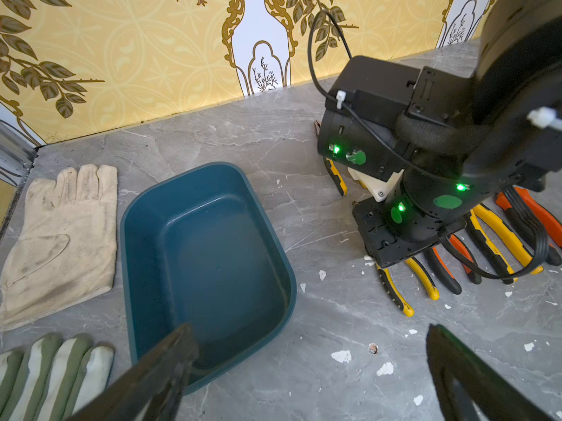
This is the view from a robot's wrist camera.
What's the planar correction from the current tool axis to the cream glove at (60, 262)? 35.5 centimetres left, 13.5 centimetres down
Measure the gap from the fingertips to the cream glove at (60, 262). 43.1 centimetres
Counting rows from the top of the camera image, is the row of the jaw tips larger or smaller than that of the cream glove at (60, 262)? larger
